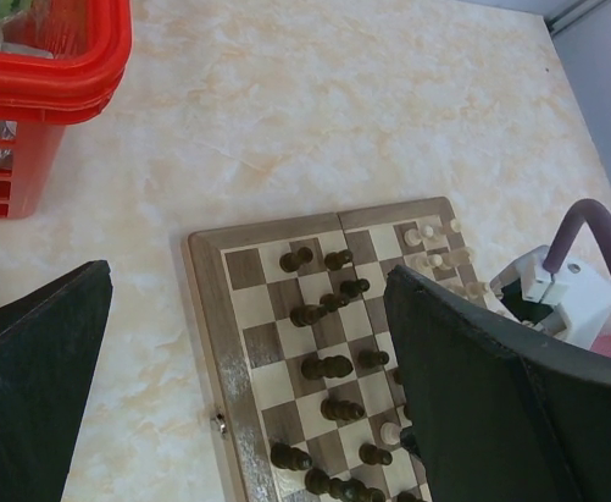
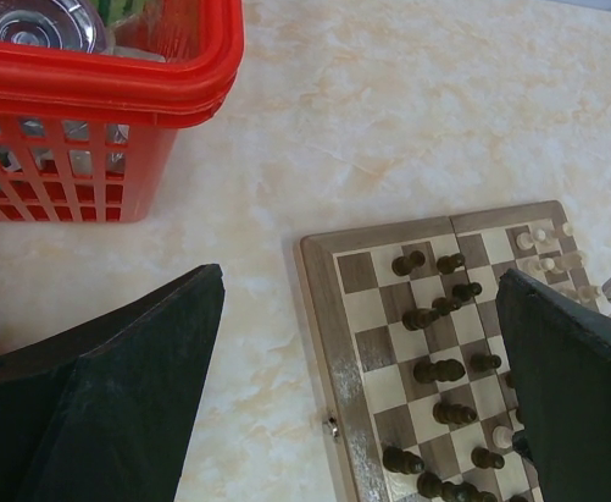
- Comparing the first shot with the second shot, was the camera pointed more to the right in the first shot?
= yes
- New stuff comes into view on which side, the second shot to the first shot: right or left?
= right
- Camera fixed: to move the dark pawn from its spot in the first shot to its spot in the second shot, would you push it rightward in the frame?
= yes
